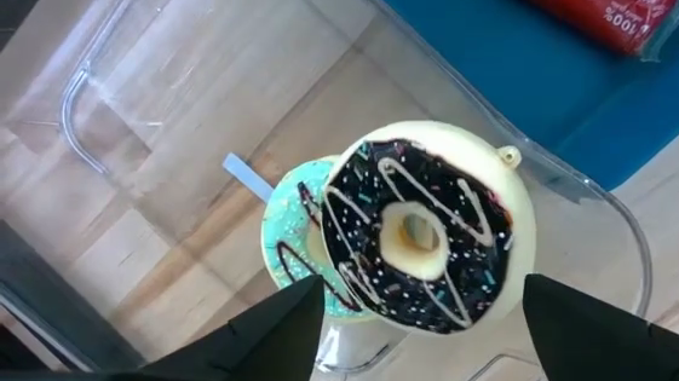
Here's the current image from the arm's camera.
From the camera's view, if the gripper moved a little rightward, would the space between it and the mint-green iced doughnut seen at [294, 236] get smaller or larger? larger
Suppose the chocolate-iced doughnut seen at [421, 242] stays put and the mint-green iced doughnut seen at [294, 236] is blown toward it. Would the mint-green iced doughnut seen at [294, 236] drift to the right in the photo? yes
